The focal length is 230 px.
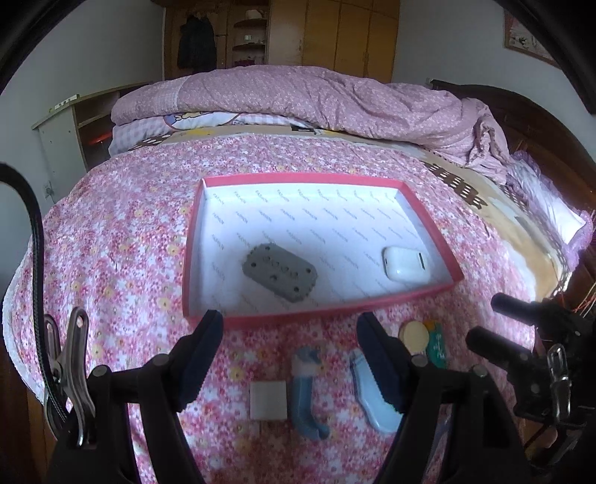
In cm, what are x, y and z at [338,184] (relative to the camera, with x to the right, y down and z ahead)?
(6.8, -9.5, 29.2)

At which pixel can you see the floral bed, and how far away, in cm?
[123,231], 22.1 cm

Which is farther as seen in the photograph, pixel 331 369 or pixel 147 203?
pixel 147 203

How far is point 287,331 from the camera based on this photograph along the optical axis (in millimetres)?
185

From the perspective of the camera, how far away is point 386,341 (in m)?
0.087

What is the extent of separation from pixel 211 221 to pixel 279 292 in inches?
4.57

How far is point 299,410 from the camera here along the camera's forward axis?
0.136 metres

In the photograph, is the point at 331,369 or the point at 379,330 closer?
the point at 379,330

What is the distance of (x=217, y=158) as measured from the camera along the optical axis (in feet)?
1.222

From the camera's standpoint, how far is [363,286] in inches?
8.59

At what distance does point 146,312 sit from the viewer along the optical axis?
6.96 inches

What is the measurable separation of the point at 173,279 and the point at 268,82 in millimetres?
725

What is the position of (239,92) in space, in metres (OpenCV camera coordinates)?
(-0.155, -0.519, 0.587)

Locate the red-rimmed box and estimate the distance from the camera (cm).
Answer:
(317,178), 28.2 cm

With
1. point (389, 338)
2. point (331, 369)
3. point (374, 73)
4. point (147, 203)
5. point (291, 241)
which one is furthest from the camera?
point (374, 73)

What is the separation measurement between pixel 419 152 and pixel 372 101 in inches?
10.01

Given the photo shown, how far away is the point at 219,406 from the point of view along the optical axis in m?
0.141

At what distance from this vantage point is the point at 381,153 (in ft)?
1.710

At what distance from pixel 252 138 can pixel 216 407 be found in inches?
20.12
